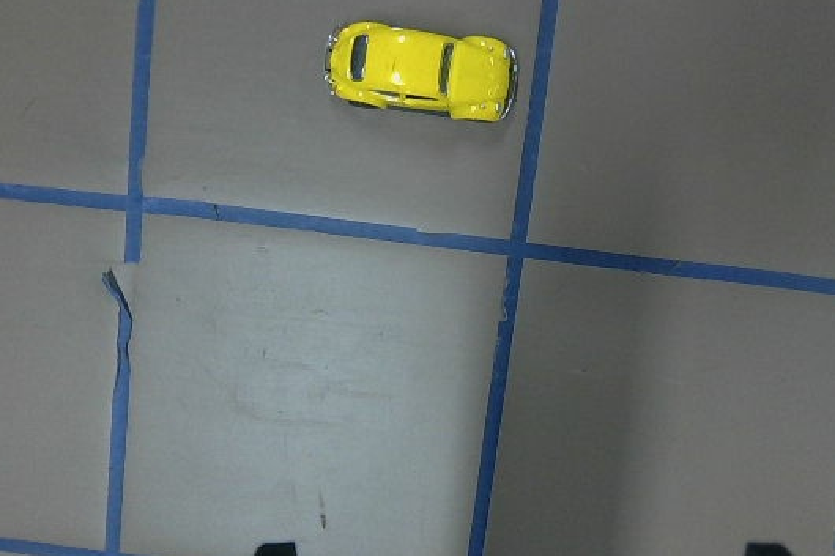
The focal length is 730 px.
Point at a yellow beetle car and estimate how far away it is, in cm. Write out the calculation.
Pixel: (382, 66)
Edge pixels: (324, 58), (515, 83)
Size in the image = sqrt((515 - 324)**2 + (83 - 58)**2) = 193 px
True size ~ 11.4 cm
Depth = focal length * true size / size in the image = 730 * 11.4 / 193 = 43.1 cm
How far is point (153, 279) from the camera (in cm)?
46.4
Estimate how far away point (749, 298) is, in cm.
46.4
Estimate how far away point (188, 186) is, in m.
0.456
